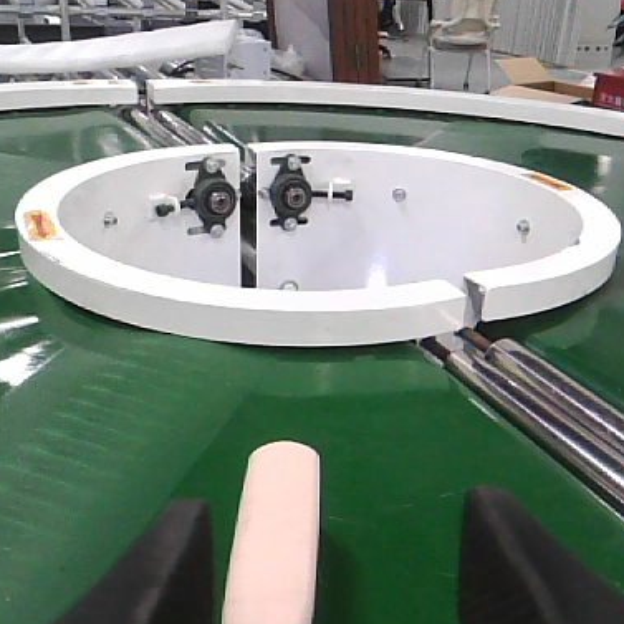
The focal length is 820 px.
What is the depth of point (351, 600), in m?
0.418
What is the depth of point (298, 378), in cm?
62.1
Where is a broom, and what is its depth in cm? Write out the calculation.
Location: (267, 576)
Edge pixels: (224, 603), (313, 615)
Span in pixels = sqrt((313 - 224)^2 + (615 - 603)^2) = 90 px
Actual span: about 3.6 cm
Distance = focal length * actual span / span in pixels = 820 * 3.6 / 90 = 32.8 cm
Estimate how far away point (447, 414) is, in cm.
58.5
